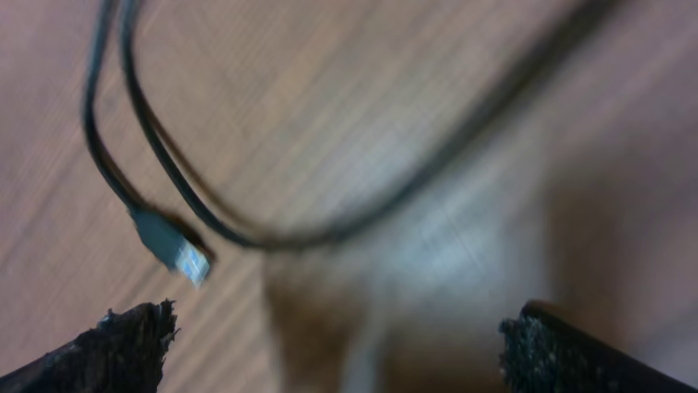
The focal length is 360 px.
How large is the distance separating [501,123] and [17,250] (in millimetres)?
254

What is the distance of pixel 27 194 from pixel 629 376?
0.267 meters

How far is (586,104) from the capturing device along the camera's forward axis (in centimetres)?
9.4

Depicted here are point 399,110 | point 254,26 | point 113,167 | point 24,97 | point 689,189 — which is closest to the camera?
point 689,189

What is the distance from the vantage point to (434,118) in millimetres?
110

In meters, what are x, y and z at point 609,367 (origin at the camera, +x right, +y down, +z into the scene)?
(0.048, 0.032, 0.064)

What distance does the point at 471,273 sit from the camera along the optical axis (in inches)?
4.07

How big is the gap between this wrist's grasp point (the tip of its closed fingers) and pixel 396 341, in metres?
0.025

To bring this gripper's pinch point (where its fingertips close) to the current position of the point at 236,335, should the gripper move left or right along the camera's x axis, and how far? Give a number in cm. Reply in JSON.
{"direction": "left", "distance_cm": 4.2}

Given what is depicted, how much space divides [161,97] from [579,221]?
167mm

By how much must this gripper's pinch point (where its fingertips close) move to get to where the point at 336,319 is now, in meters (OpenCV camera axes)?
(-0.003, 0.007, 0.025)

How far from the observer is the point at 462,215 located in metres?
0.105

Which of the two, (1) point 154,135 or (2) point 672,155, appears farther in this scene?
(1) point 154,135

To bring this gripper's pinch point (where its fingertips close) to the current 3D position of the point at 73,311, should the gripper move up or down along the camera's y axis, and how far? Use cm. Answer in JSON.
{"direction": "down", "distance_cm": 2.4}

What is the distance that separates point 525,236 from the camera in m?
0.098

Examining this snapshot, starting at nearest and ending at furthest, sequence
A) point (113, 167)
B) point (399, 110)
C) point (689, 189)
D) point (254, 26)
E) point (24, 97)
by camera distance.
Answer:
point (689, 189)
point (399, 110)
point (254, 26)
point (113, 167)
point (24, 97)

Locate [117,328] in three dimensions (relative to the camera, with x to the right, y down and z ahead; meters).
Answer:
(-0.049, 0.029, 0.075)

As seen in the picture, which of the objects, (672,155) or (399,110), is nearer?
(672,155)

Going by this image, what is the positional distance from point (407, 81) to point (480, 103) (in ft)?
0.079

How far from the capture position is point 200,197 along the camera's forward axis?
0.480ft

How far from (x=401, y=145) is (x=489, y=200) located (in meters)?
0.031

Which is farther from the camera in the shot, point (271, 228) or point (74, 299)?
point (74, 299)

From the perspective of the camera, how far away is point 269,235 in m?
0.132

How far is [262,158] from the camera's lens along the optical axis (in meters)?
0.135

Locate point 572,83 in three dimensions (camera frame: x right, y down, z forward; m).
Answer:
(0.062, -0.030, 0.096)

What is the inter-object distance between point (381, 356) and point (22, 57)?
0.260 metres

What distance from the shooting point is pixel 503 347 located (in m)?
0.099
